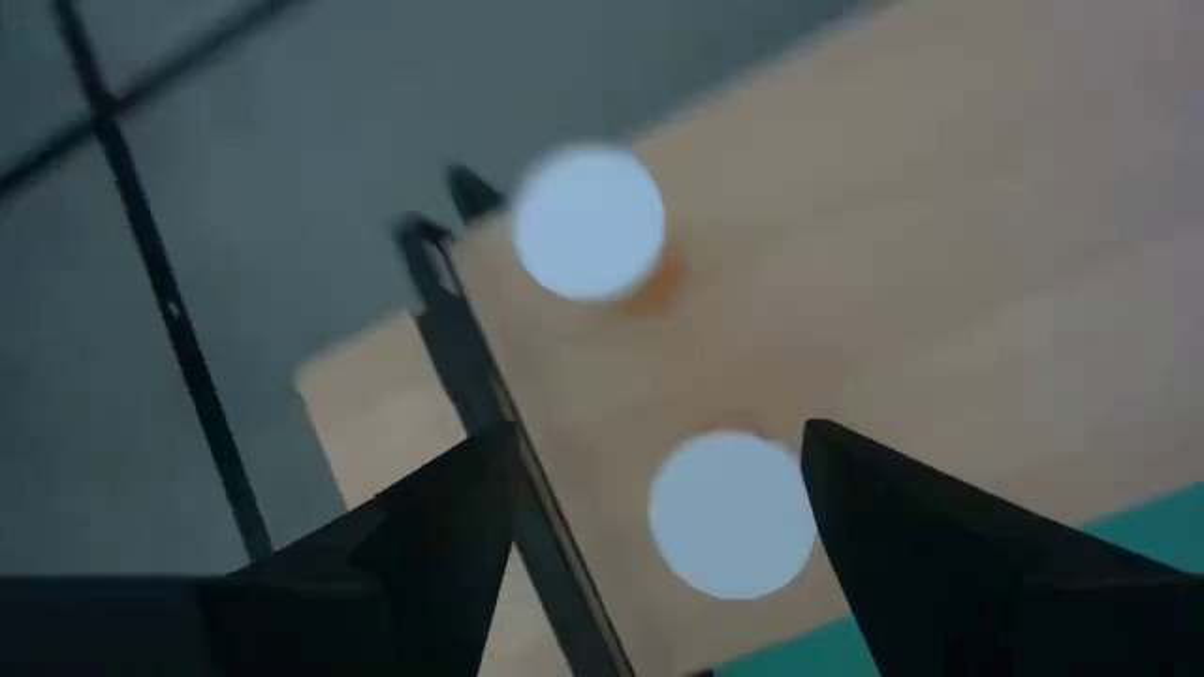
- Tell me if the white cap at (587, 204) would slide into a 9 cm opening without touching the sides.
- Yep.
